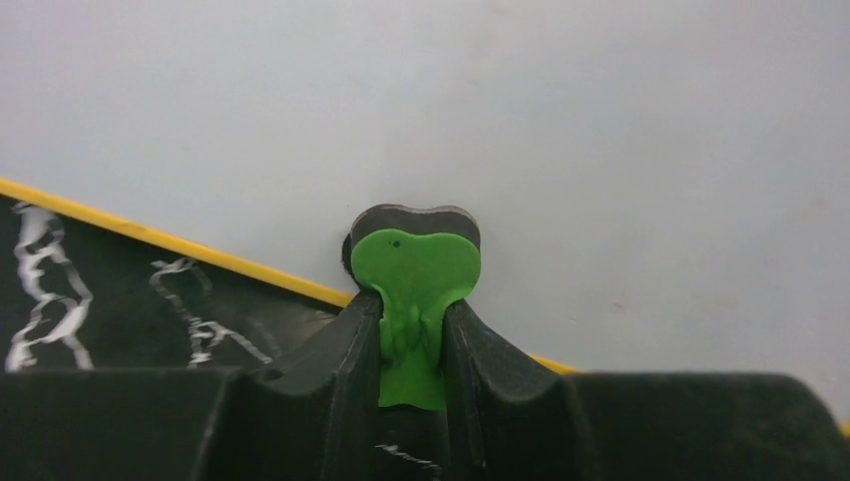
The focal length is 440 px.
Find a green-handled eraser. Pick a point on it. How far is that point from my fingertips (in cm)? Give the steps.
Where the fingertips would meet: at (410, 296), depth ≈ 14.9 cm
Green-handled eraser: at (414, 245), depth ≈ 11.5 cm
Forward = object depth - fingertip depth = 11.5 - 14.9 = -3.4 cm
Right of the fingertips ≈ 0.2 cm
Down from the fingertips ≈ -1.8 cm
Distance = √(forward² + right² + down²) = √((-3.4)² + 0.2² + (-1.8)²) = 3.9 cm
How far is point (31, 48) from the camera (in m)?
0.137
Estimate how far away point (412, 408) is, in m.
0.163
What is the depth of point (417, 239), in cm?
11.5
